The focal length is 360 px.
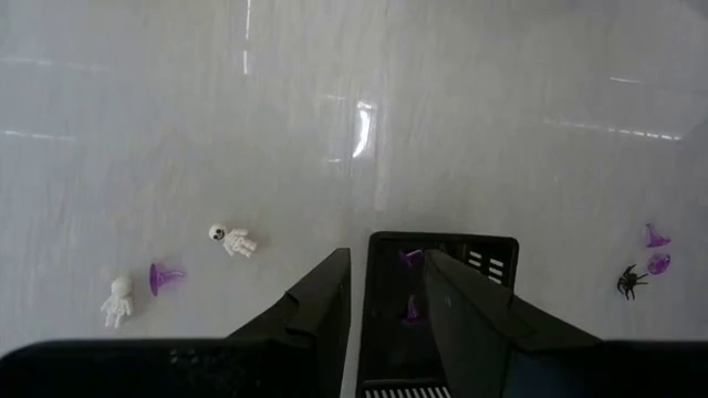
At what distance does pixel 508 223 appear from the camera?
31.6cm

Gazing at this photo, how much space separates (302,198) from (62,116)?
6.69 inches

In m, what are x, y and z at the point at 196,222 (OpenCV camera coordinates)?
(-0.119, 0.015, 0.263)

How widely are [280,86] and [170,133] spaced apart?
0.278ft

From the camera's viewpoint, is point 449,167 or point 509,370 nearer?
point 509,370

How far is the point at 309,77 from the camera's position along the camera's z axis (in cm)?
26.8

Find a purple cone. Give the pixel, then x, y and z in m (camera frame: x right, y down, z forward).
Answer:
(164, 275), at (-0.143, 0.054, 0.263)

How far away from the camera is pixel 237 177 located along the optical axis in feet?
0.87

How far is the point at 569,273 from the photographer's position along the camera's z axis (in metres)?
0.34

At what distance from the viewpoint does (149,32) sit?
0.797 ft

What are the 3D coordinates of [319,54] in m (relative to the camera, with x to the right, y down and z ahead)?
(-0.029, -0.110, 0.267)

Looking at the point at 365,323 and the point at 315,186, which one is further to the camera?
the point at 315,186

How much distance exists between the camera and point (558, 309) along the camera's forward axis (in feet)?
1.10

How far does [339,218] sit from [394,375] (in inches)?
5.73

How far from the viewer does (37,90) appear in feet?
0.77

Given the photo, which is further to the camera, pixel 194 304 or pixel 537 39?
pixel 537 39

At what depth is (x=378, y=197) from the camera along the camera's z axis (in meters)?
0.29

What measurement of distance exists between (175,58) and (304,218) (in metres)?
0.15
